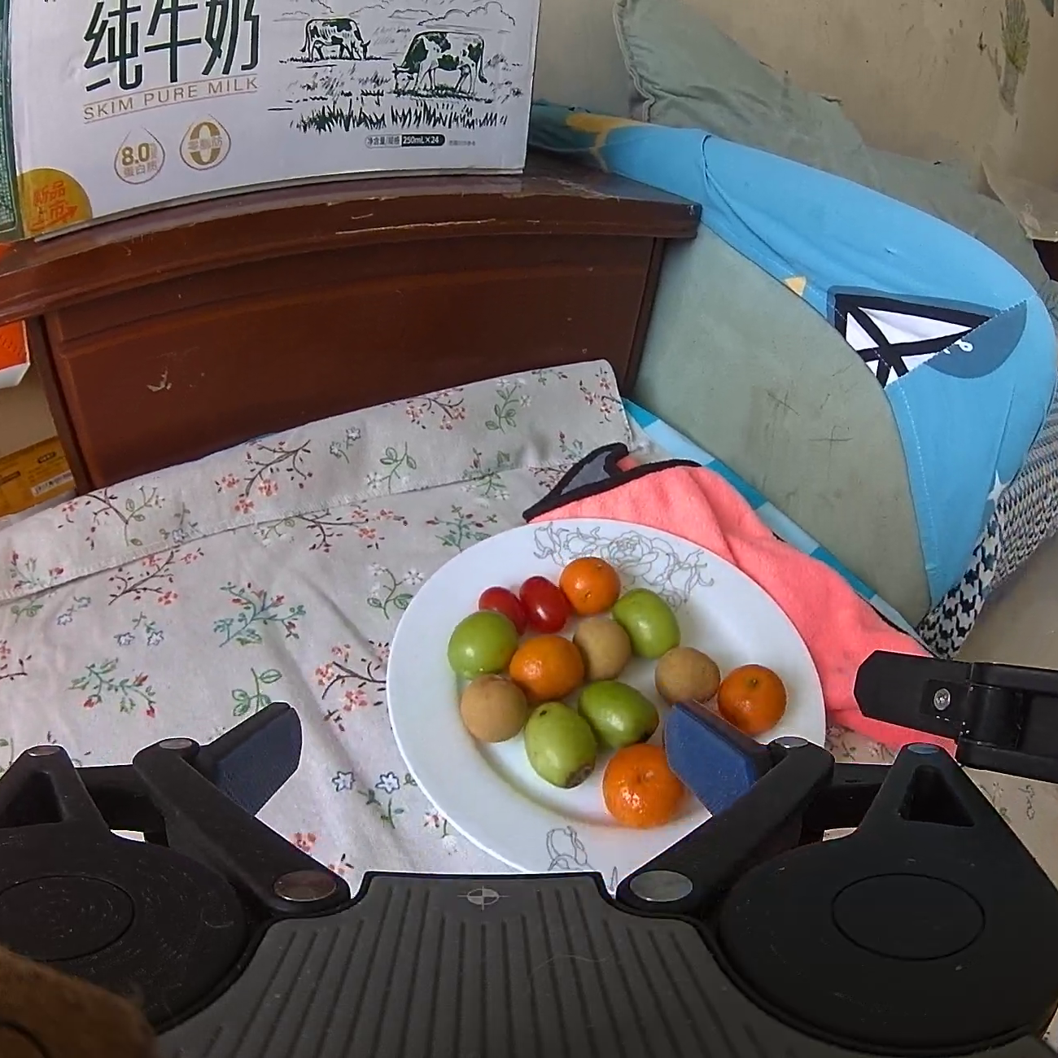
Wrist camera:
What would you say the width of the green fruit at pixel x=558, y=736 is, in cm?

3 cm

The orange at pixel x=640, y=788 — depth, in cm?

21 cm

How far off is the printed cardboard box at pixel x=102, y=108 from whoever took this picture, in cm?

22 cm

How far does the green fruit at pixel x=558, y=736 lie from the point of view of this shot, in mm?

225 mm

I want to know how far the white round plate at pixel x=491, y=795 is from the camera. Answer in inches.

9 in

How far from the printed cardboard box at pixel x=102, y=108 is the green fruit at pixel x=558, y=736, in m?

0.41 m

